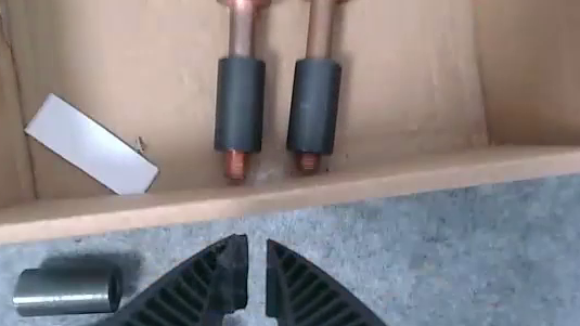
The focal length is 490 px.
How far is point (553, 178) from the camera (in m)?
0.204
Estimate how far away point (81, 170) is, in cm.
19.1
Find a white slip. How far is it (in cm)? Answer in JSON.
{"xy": [91, 144], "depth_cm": 19.0}
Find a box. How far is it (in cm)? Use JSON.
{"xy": [256, 201], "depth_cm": 12.9}
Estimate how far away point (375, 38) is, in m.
0.197
